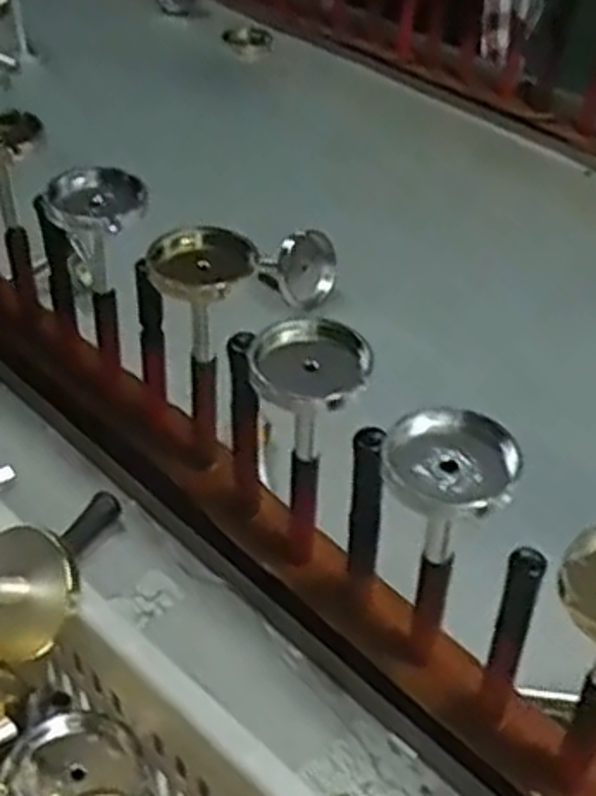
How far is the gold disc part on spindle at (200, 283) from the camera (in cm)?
64.6
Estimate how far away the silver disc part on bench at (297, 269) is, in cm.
91.6
